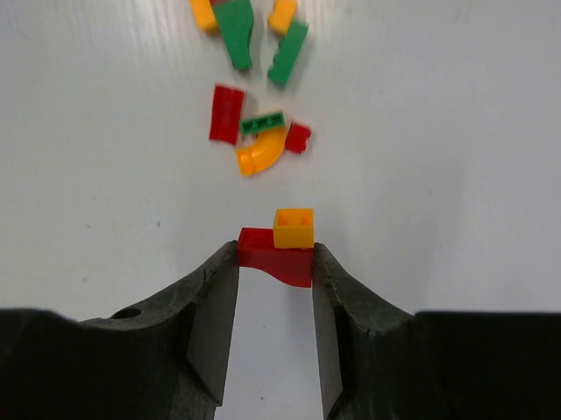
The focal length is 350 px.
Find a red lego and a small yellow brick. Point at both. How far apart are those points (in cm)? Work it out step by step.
Red lego: pixel (229, 100), depth ≈ 18.4 cm
Small yellow brick: pixel (293, 227), depth ≈ 13.2 cm
Difference in the image plane ≈ 7.3 cm
Depth difference = 18.4 - 13.2 = 5.2 cm
Straight-line distance = sqrt(difference in the image plane^2 + depth difference^2) = sqrt(7.3^2 + 5.2^2) = 9.0 cm
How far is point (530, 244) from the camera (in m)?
0.234
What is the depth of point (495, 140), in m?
0.209
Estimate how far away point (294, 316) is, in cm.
24.8
